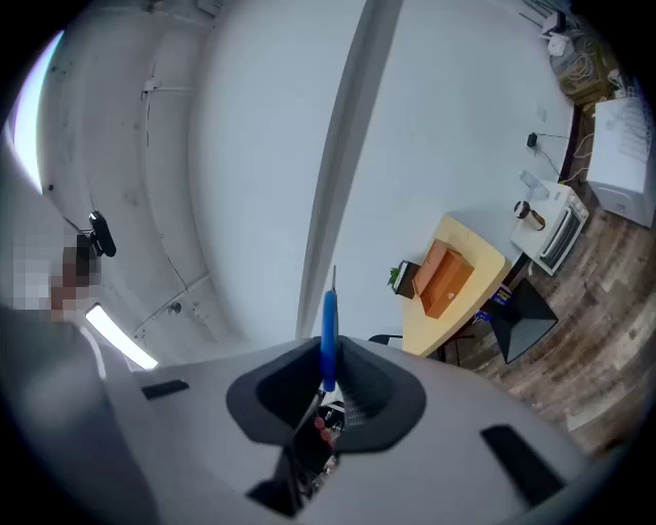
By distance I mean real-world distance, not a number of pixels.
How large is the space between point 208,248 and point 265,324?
133.2 cm

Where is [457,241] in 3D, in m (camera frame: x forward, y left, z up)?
(0.557, -0.549, 0.090)

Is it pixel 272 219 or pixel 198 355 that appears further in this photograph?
pixel 198 355

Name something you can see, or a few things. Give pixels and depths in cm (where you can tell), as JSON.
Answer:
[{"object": "scissors", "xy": [328, 328]}, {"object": "orange box", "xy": [445, 278], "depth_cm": 55.5}]

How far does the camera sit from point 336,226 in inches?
42.81

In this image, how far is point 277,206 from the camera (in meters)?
1.018

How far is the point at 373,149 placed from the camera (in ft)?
2.474

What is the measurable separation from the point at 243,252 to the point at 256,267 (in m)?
0.207

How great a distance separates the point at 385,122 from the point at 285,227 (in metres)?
0.918

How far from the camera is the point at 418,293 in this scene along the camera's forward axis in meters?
0.632

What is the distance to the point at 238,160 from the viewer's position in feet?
3.129

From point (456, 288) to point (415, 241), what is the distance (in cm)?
54.6

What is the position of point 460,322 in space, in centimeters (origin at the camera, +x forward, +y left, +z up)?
(39.6, -42.1, -19.6)

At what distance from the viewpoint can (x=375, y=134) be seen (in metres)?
0.709

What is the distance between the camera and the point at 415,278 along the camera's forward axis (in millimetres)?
728

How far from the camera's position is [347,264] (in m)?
1.210

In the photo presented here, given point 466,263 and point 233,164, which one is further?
point 233,164
